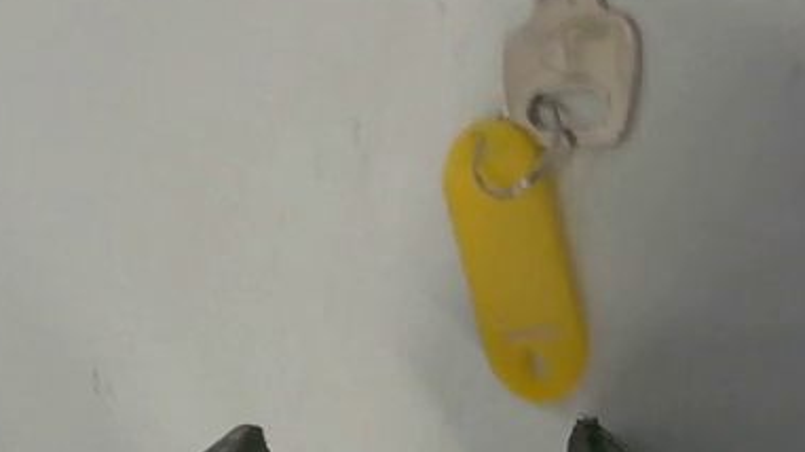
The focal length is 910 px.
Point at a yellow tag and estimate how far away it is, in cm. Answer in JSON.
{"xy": [508, 229], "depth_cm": 15.7}
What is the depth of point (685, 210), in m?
0.136
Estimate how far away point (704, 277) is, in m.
0.135
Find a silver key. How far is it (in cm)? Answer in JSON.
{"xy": [577, 47], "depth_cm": 14.4}
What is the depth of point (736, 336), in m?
0.133
